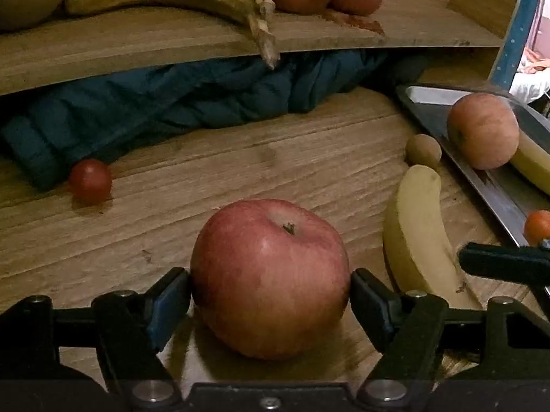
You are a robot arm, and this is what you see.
If the cherry tomato at pixel [90, 180] were knocked directly away from the red apple, would it slide toward the right or left edge of the picture?
A) right B) left
B
From the camera's viewpoint, would 'go left of the small orange fruit at pixel [541, 225]' be a good hint for finding the cherry tomato at pixel [90, 180]?
A) no B) yes
B
Would the red apple need a longer hook than the cherry tomato at pixel [90, 180] to pull it in to the camera?
A) no B) yes
A
In the picture, if the small orange fruit at pixel [541, 225] slid a little to the right, would the sideways gap between the small orange fruit at pixel [541, 225] and the red apple widen?
A) no B) yes
B
Printing this photo line by line beginning at the top, would the red apple start printing earlier than the cherry tomato at pixel [90, 180]?
A) yes B) no
B
If a claw at its widest opening fit the cherry tomato at pixel [90, 180] with no room to spare, could it pick up the red apple?
A) no B) yes
A
